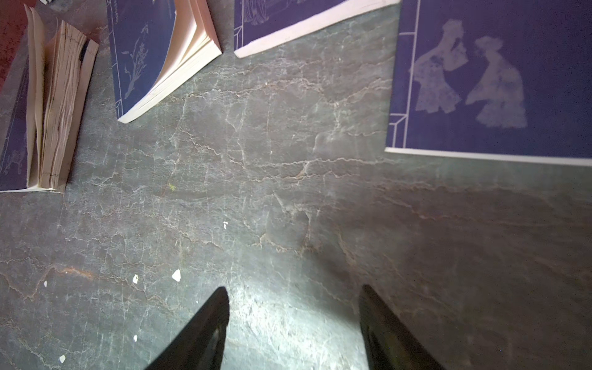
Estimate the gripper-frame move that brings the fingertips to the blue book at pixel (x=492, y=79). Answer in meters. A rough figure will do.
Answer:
right 0.10m, up 0.08m and forward 0.06m
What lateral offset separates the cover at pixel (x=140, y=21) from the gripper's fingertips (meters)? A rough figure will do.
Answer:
left 0.16m
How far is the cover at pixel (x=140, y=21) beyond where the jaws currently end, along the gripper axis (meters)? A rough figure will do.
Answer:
~0.21m
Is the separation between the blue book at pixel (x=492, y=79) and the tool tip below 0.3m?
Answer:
yes
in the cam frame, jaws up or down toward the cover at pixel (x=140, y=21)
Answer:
up
